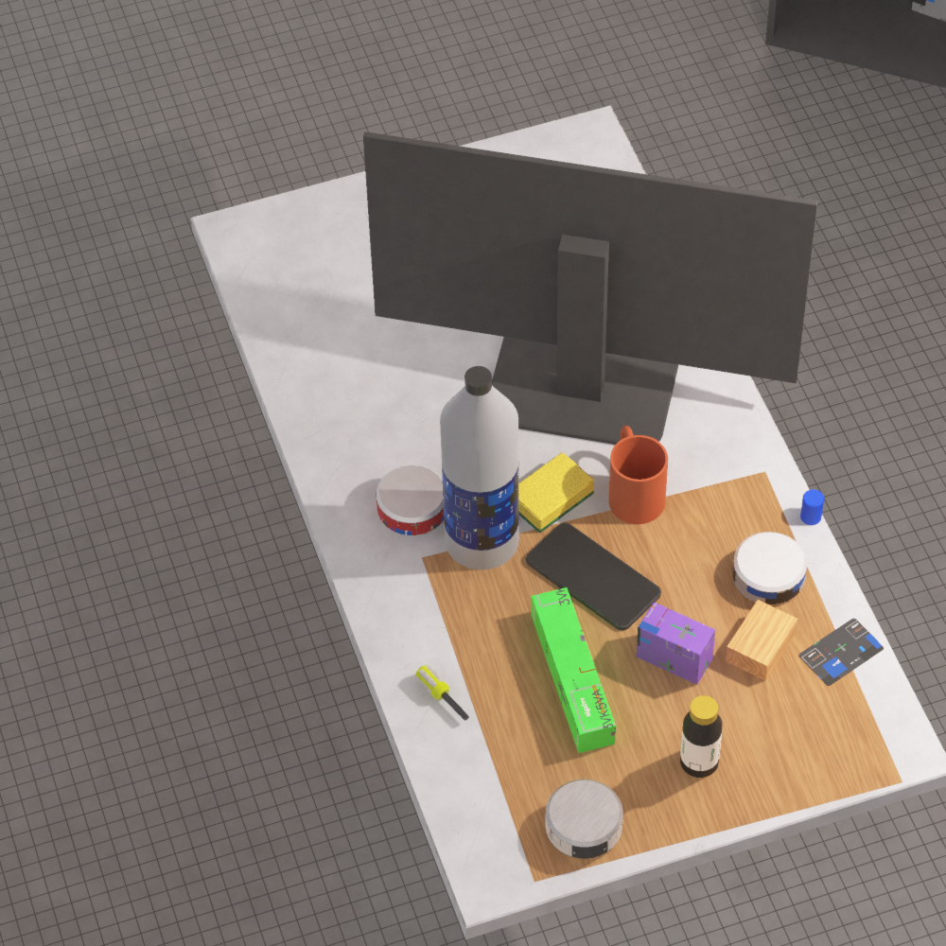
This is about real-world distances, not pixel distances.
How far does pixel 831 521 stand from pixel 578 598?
1.188 meters

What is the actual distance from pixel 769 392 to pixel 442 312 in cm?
123.2

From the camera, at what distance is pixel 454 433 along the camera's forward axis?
3.274 meters

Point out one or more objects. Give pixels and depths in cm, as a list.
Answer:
- block [762,639]: 335.7 cm
- phone [593,576]: 344.1 cm

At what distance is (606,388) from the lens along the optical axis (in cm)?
360.4

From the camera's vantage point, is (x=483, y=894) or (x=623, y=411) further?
(x=623, y=411)

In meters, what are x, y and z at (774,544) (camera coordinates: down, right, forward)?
(0.083, 0.351, 3.431)

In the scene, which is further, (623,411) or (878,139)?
(878,139)

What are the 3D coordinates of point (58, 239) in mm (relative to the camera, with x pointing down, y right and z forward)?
(-388, -691, 4897)

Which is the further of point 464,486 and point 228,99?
point 228,99

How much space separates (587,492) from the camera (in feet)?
11.507

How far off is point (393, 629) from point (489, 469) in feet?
0.795

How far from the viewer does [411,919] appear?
413.5 cm

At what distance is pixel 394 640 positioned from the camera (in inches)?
133.93

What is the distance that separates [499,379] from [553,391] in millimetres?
68

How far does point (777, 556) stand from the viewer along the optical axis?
3.421m

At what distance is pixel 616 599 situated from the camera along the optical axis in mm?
3421

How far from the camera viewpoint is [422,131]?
502.8 centimetres
